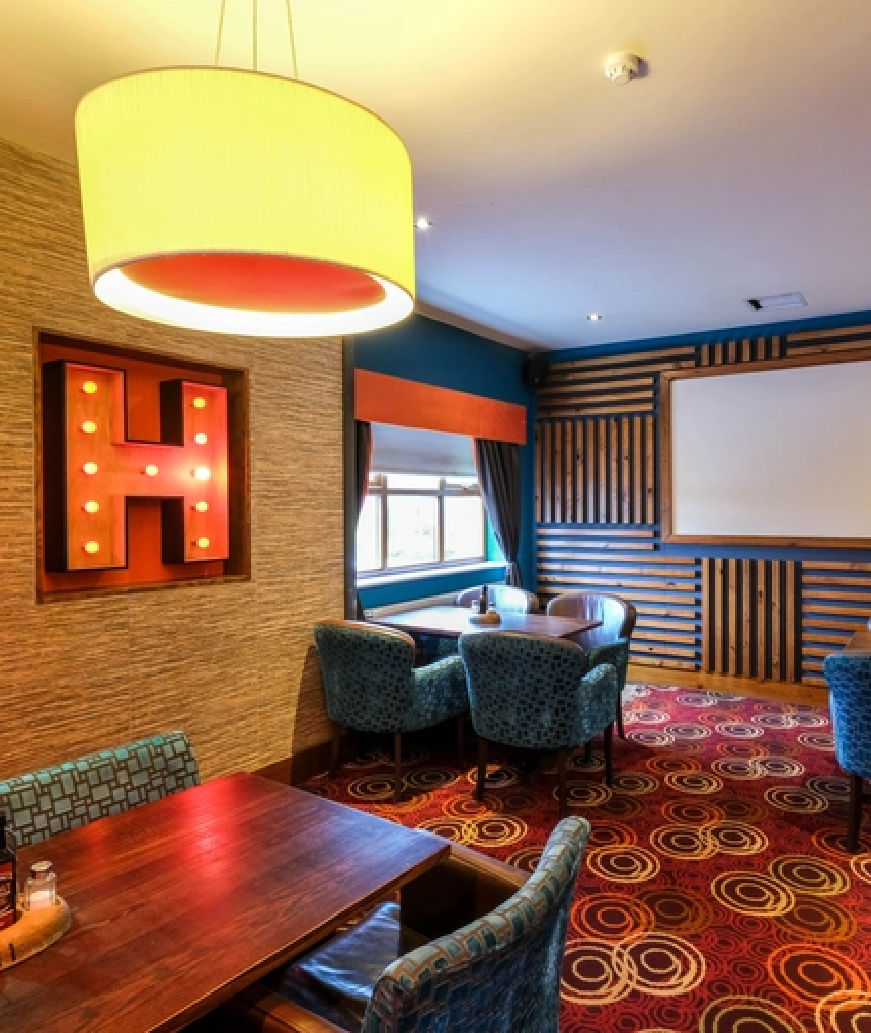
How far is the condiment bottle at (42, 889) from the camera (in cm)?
123.8
